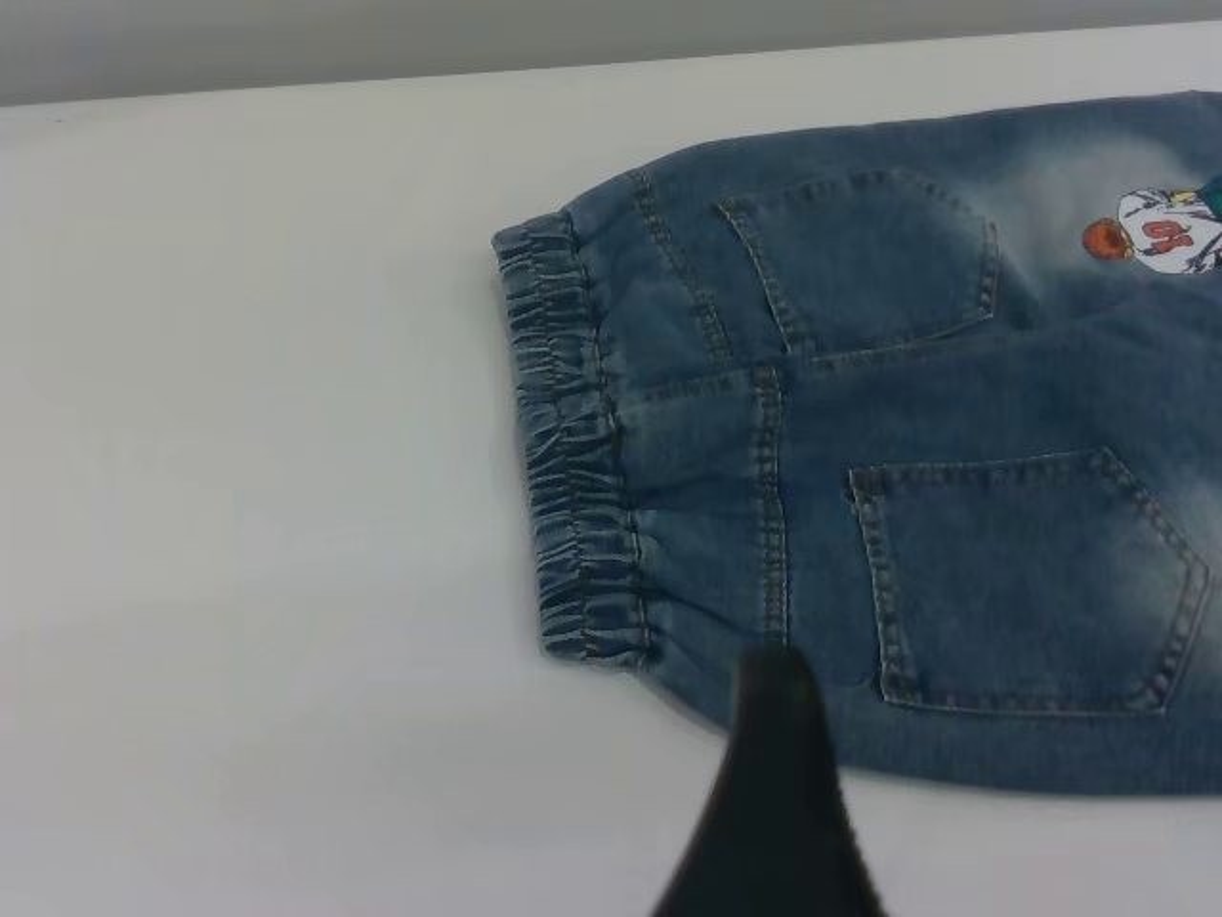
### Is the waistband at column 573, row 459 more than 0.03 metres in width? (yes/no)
yes

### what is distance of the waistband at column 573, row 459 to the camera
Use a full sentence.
Relative to the camera, the waistband at column 573, row 459 sits at a depth of 20.4 inches.

